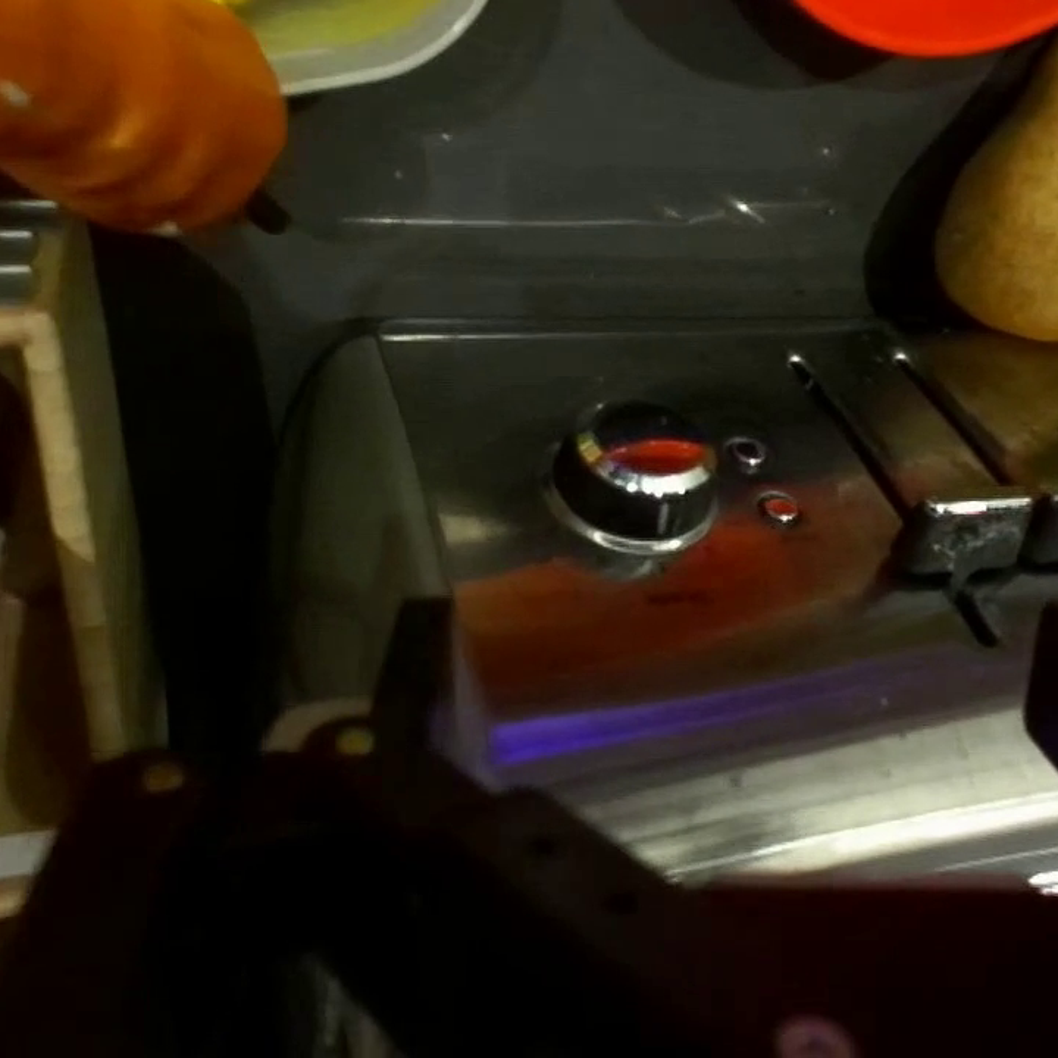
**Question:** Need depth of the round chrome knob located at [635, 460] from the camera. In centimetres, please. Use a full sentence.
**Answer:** Along the camera's viewing axis, the round chrome knob located at [635, 460] is 22.7 centimetres out.

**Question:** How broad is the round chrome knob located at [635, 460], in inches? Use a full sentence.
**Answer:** The real-world width of the round chrome knob located at [635, 460] is close to 1.4 inches.

